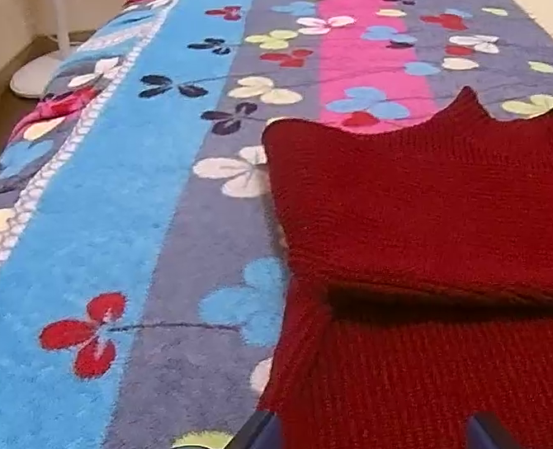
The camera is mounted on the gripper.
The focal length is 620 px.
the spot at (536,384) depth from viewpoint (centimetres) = 28
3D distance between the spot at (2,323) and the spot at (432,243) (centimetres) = 27
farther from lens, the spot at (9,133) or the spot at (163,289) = spot at (9,133)
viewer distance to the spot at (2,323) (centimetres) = 35
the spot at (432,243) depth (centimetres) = 36
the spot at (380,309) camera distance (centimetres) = 33
